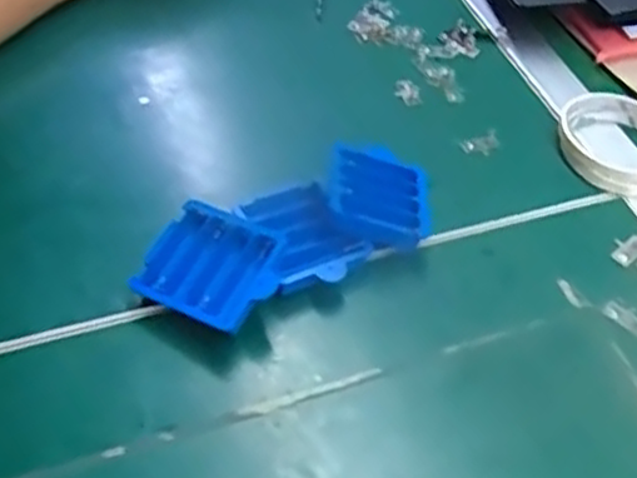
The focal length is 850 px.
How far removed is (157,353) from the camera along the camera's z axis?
0.483 metres

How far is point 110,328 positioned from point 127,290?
24 millimetres

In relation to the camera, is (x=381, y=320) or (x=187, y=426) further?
(x=381, y=320)

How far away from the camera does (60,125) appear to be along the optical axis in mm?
602

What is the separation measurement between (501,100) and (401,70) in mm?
81

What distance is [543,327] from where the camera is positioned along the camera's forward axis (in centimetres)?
51.0

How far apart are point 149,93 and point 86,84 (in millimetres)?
50

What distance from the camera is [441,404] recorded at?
1.541 feet

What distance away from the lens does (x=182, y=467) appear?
44.2 cm

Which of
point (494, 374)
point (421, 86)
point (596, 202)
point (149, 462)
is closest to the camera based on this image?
point (149, 462)

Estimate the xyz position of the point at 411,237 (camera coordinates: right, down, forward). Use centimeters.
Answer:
(5.7, -0.1, 52.2)

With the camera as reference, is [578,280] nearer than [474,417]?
No

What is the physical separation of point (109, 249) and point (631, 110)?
387 millimetres

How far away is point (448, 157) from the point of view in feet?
1.995

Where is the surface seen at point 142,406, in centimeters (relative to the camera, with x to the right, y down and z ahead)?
(-9.2, 8.7, 45.9)

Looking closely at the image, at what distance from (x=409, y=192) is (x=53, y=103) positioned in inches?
10.80

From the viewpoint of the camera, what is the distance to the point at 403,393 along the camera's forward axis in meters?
0.474

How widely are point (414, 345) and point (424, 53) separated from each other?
0.273 m

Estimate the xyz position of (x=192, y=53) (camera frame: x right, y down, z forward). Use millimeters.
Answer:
(-98, -145, 667)

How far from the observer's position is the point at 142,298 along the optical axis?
504 millimetres

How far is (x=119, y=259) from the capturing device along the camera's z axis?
0.513m

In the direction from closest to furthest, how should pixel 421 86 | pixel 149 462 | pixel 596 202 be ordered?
1. pixel 149 462
2. pixel 596 202
3. pixel 421 86
